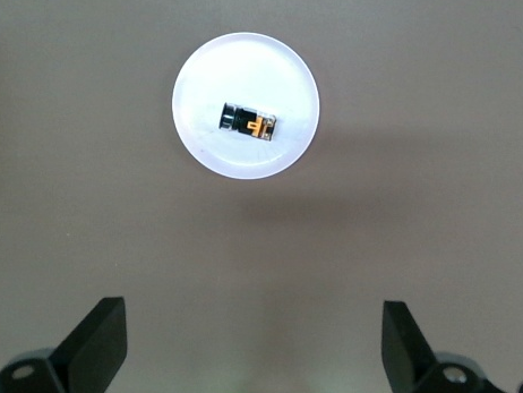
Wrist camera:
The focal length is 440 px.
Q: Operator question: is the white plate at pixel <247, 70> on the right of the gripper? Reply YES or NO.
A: NO
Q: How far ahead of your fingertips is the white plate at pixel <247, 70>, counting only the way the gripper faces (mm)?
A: 400 millimetres
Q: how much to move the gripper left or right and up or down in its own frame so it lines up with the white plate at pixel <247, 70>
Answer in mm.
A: left: 35 millimetres and up: 116 millimetres
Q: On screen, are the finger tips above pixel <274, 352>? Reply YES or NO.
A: YES
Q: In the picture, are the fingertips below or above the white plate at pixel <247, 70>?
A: below
